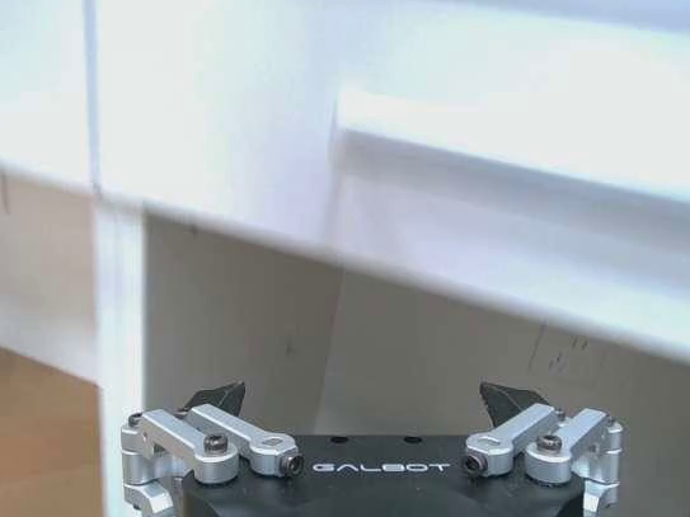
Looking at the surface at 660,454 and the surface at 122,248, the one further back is the surface at 660,454.
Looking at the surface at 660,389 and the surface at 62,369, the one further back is the surface at 62,369.
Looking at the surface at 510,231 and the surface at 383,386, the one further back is the surface at 383,386.
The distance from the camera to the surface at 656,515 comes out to 27.5 inches.
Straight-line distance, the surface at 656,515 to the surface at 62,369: 44.5 inches.
